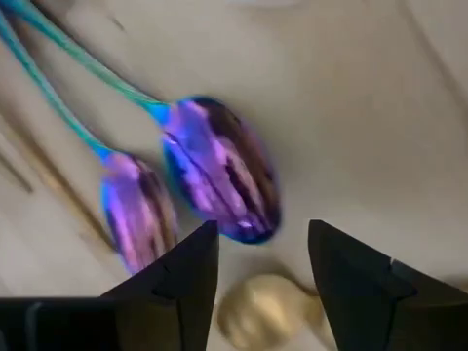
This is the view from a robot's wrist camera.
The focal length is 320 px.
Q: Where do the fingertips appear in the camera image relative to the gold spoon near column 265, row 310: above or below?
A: In the camera image, the fingertips are above the gold spoon near column 265, row 310.
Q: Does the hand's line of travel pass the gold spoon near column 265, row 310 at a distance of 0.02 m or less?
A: nope
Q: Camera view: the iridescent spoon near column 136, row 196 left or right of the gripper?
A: Left, I think.
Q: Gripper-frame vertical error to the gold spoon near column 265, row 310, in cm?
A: The up/down offset of the gold spoon near column 265, row 310 from the tool axis, in the end effector's frame, is 4.9 cm down.
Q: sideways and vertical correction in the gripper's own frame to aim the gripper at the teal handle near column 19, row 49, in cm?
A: It's 11.7 cm to the left and 6.0 cm up in the gripper's frame.
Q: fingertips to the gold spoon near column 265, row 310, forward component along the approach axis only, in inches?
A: Something like 0.6 in.
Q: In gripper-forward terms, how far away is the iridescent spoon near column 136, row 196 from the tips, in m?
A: 0.030 m more.
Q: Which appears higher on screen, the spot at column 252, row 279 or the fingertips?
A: In the picture, the fingertips appear higher than the spot at column 252, row 279.
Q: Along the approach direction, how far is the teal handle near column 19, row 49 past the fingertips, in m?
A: Around 0.066 m forward.
